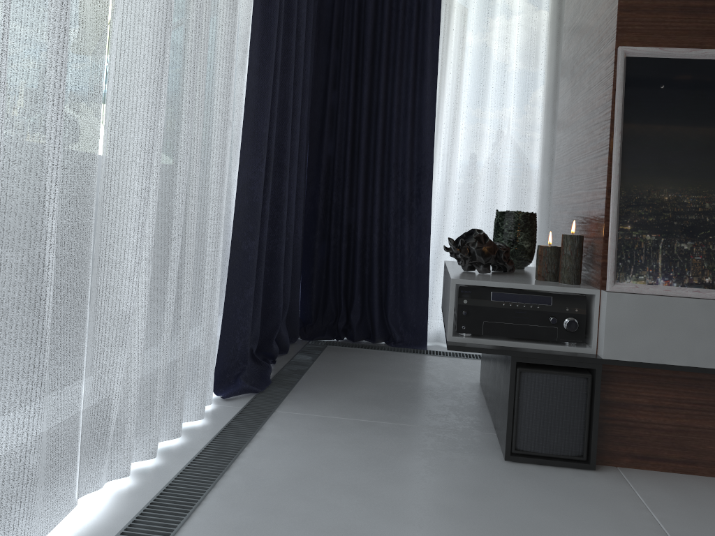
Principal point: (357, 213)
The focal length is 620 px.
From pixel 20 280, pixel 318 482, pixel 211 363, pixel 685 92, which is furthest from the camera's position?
pixel 211 363

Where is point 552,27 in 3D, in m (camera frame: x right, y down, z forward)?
(1.04, -0.99, 3.29)

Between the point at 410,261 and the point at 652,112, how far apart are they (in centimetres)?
170

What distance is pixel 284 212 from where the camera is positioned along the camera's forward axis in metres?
2.65

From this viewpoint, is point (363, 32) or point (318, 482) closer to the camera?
point (318, 482)

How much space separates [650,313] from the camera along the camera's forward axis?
1712mm

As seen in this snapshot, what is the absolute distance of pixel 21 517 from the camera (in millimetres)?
1090

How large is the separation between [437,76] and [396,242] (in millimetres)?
905

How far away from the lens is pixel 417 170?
328 centimetres

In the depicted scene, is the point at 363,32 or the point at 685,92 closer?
the point at 685,92

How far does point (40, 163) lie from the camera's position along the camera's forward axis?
1.05 meters

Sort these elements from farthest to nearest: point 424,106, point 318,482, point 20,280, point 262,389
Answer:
point 424,106 → point 262,389 → point 318,482 → point 20,280

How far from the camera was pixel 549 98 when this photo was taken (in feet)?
10.8

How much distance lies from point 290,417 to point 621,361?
1.03m

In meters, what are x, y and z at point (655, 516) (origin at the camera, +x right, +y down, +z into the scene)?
(0.72, 0.73, 1.48)

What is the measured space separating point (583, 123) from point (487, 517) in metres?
1.32

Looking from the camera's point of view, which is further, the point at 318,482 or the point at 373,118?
the point at 373,118

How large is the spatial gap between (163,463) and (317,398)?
737mm

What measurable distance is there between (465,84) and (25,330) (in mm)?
2727

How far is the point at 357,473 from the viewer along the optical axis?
1610 mm

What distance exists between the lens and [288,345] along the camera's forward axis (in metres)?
2.87

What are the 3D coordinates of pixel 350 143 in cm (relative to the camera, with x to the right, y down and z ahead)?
(-4, -37, 325)

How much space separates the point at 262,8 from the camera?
232 cm
